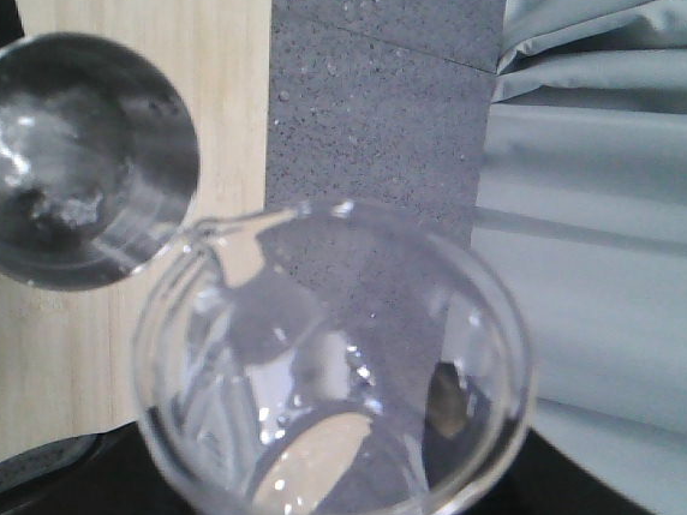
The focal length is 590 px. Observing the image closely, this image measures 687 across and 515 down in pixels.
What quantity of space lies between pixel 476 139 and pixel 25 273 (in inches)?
20.43

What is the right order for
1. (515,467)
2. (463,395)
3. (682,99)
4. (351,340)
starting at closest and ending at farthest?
1. (515,467)
2. (463,395)
3. (351,340)
4. (682,99)

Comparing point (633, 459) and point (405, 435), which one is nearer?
point (405, 435)

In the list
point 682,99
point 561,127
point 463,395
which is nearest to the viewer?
point 463,395

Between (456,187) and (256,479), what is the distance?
48.5 centimetres

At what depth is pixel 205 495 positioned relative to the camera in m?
0.074

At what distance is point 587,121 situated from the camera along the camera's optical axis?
52.1 centimetres

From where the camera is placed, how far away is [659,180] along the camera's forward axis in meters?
0.516

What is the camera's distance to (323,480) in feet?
0.366

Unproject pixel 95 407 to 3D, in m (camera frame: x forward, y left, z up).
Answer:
(0.271, 0.114, -0.069)

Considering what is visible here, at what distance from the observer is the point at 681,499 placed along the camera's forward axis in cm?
54.1

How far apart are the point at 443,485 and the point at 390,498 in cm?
2.9

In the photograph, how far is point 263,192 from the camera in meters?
0.328

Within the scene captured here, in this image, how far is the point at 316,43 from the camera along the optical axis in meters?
0.366

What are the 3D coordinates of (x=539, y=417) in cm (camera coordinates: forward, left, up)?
(61.5, -20.2, -16.4)

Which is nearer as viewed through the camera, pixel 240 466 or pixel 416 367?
pixel 240 466

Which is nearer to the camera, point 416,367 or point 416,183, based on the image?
point 416,367

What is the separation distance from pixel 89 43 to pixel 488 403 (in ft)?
0.292

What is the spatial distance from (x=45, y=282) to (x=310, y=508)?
6.3 cm

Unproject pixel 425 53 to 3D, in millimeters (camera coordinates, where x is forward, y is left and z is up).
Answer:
(469, -65, 162)

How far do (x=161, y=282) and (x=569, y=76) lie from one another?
41.8 centimetres

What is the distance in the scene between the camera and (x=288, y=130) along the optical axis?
0.362 m

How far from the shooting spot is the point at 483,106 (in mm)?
571
